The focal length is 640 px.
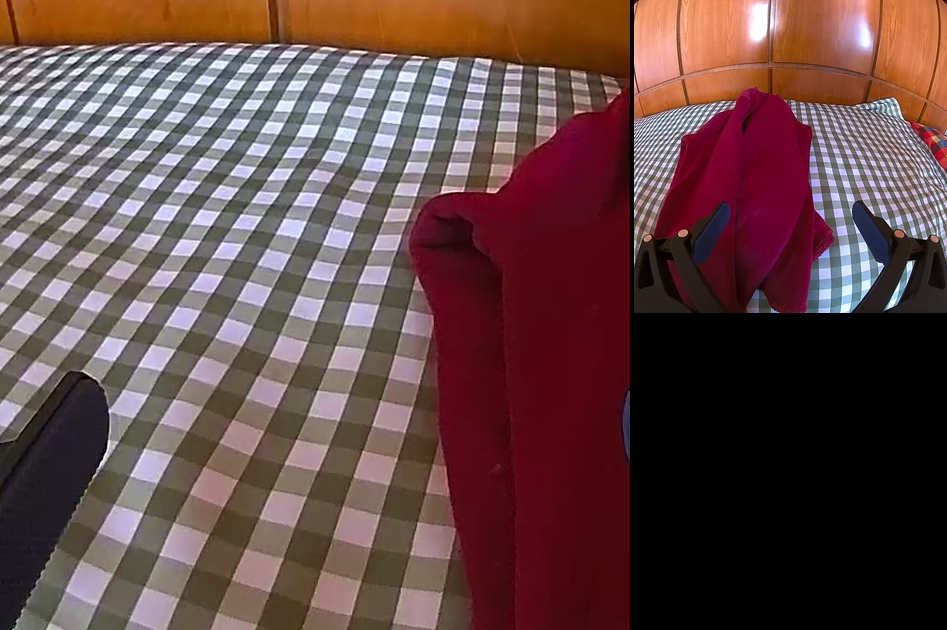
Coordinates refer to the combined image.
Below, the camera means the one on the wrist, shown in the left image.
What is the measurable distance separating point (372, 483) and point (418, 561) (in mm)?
38

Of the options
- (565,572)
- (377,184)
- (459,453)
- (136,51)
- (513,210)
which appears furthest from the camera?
(136,51)

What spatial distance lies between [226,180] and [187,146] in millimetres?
60

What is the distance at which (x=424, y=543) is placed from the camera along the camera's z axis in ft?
0.719

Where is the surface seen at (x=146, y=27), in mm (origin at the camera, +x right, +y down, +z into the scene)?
(-218, -352, 724)

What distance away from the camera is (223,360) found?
0.962 feet

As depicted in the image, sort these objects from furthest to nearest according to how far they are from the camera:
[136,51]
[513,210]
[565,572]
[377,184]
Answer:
[136,51] > [377,184] > [513,210] > [565,572]

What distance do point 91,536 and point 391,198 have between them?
0.857ft

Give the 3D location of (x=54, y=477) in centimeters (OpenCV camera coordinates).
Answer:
(-4.1, 2.7, 9.3)

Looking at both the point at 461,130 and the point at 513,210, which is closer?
the point at 513,210

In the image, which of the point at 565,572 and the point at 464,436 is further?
the point at 464,436

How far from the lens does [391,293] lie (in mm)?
323

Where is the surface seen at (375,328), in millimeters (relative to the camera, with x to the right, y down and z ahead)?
(29, 7, 305)

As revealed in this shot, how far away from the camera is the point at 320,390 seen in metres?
0.278

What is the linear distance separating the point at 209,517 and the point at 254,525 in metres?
0.017

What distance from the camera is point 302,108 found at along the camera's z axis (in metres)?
0.481

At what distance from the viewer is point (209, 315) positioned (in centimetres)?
31.6

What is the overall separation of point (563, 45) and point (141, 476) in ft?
1.841

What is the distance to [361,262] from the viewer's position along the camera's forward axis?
34.3 centimetres

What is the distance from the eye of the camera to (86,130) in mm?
477

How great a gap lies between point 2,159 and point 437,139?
0.337 metres

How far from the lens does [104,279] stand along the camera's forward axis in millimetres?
340

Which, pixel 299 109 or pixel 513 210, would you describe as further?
pixel 299 109
